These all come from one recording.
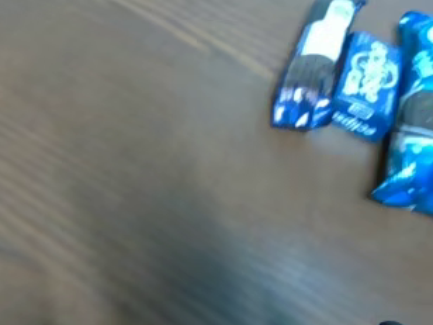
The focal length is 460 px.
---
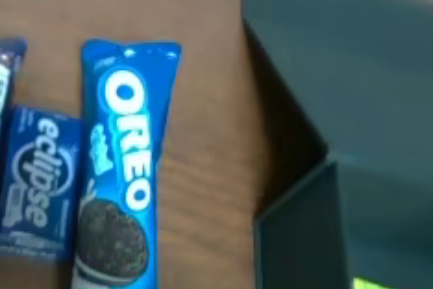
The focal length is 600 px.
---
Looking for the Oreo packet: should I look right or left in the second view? left
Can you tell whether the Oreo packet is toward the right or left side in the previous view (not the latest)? right
